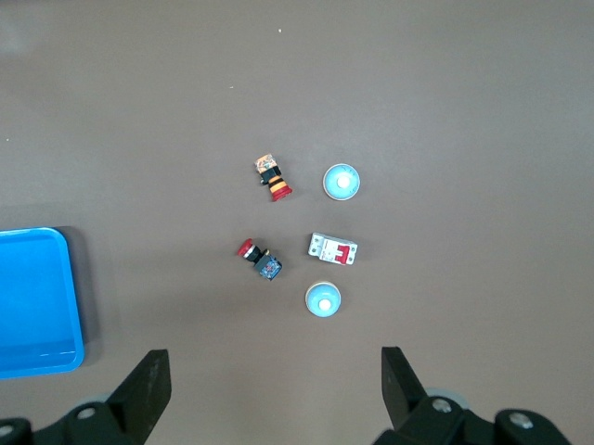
Tell me how wide the light blue dome bell at (x=341, y=178) is. (Unit: millimeters) Tell me briefly.
=> Maybe 61 millimetres.
For this image, determine the depth of the light blue dome bell at (x=341, y=178). (Unit: millimeters) Answer in a sentence.
=> The light blue dome bell at (x=341, y=178) sits about 605 millimetres away.
